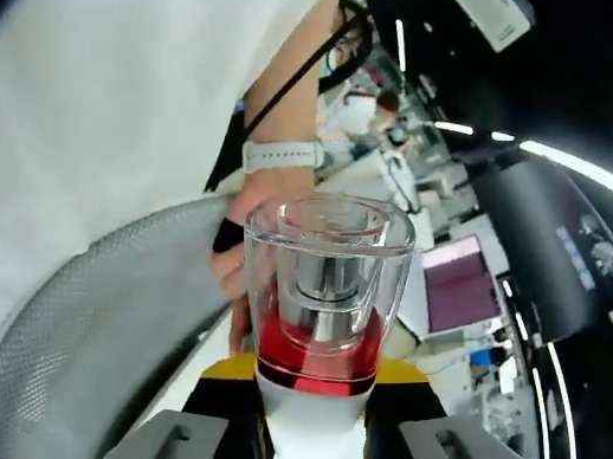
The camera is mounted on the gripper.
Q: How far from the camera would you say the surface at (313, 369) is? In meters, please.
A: Looks like 0.067 meters.
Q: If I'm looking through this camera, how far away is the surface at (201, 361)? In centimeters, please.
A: Depth: 28.3 centimeters.
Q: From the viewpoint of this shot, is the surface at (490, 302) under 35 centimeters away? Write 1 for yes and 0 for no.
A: 0
